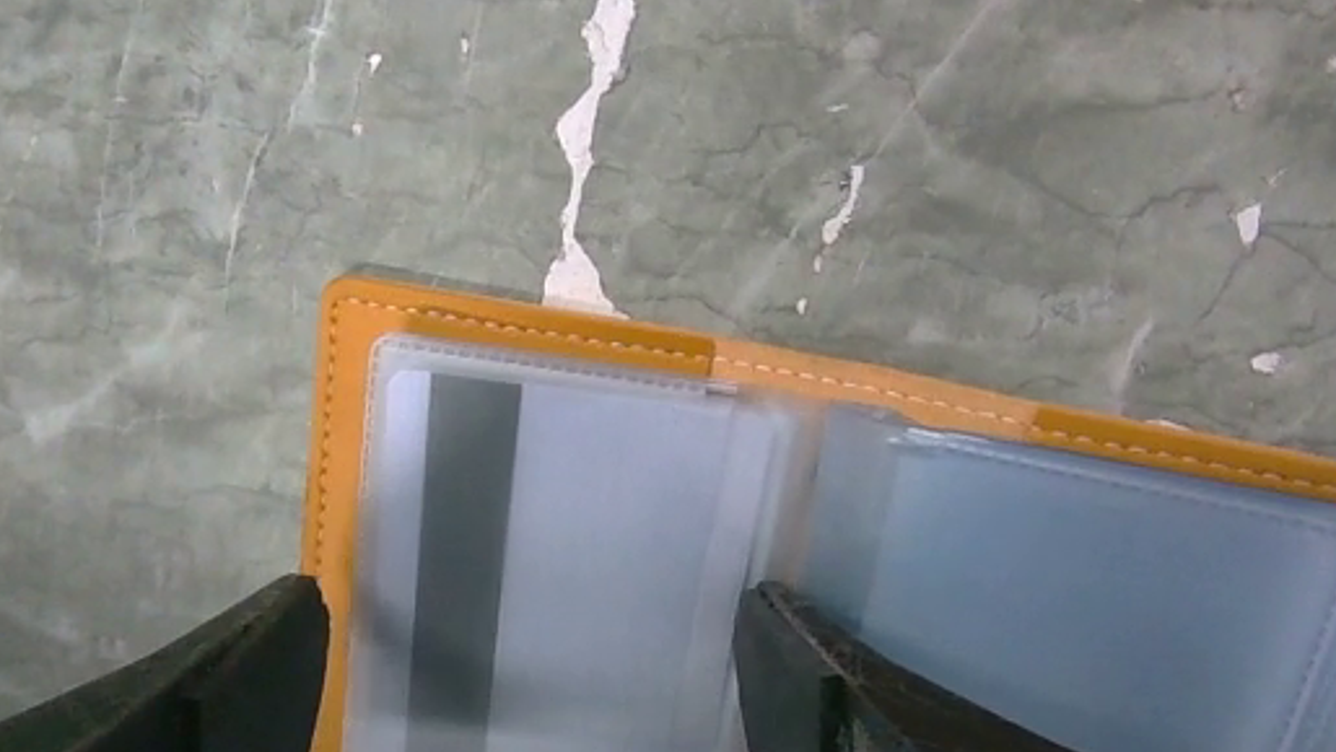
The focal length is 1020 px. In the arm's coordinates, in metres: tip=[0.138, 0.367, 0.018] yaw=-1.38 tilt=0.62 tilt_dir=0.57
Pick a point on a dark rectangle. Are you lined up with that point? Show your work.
Dark rectangle: pixel (465, 460)
Spot straight below the gripper: (557, 582)
Error right in the image ~ -0.015 m
Error up in the image ~ 0.018 m
Image right, in the arm's axes = (cos(yaw), sin(yaw)) = (cos(-1.38), sin(-1.38)) = (0.190, -0.982)
Image up, in the arm's axes = (-sin(yaw), cos(yaw)) = (0.982, 0.190)
Move = error right * image right + error up * image up = -0.015 * (0.190, -0.982) + 0.018 * (0.982, 0.190) = (0.015, 0.018) m
New position = tip + move = (0.138, 0.367) + (0.015, 0.018) = (0.153, 0.385) m
Distance to move = sqrt(0.015**2 + 0.018**2) = 0.023 m
Lined up (within 0.02 m)? 0.023 >= 0.02, so no
